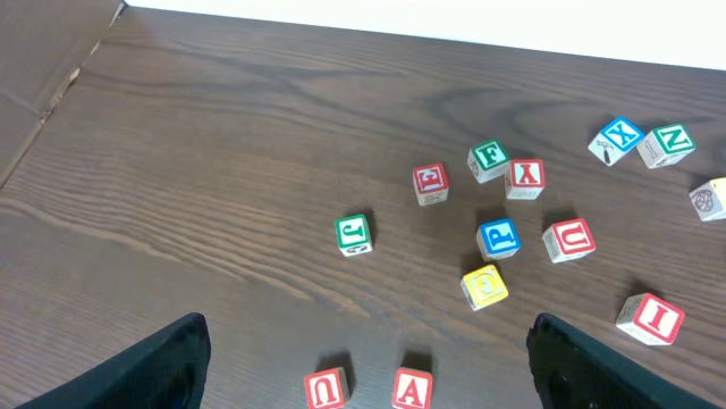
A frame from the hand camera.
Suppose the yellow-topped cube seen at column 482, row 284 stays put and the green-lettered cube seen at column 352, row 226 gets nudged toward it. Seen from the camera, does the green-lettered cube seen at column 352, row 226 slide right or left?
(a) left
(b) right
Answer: (b) right
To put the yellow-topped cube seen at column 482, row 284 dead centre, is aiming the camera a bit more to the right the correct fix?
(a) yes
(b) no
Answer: (a) yes
